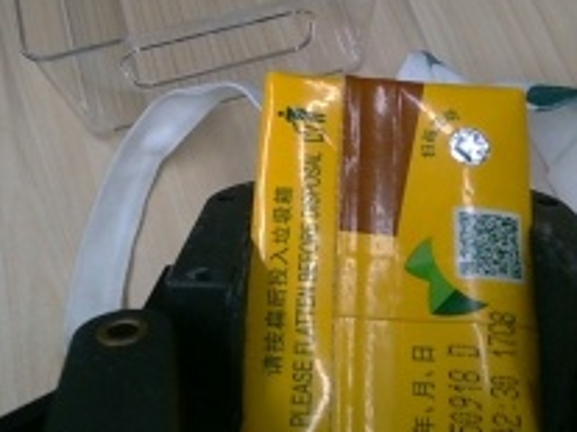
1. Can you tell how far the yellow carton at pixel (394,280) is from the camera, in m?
0.075 metres
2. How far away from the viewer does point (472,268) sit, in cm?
7.5 centimetres
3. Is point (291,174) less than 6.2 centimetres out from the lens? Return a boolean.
false
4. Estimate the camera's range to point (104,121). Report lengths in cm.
30.1 centimetres
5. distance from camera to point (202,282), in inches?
2.7 inches
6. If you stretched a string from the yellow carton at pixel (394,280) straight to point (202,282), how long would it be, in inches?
0.9 inches
